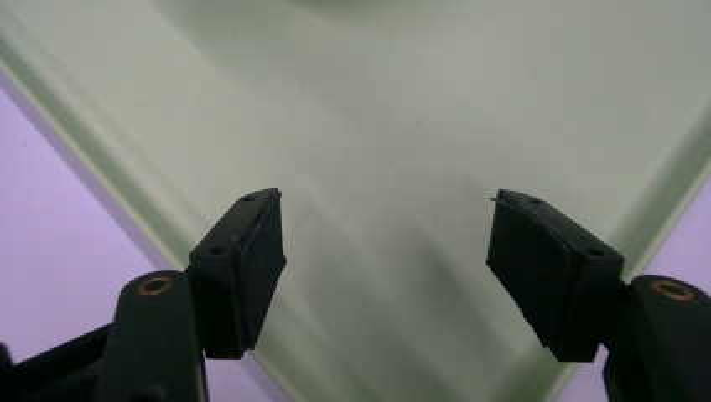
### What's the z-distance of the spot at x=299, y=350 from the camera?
About 11.7cm.

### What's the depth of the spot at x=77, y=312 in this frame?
About 12.0cm.

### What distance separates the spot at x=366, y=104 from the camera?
About 14.4cm.

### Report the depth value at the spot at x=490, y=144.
About 13.9cm.

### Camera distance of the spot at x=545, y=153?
About 13.8cm.

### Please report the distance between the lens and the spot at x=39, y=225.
About 12.8cm.

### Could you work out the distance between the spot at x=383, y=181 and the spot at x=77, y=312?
About 11.2cm.

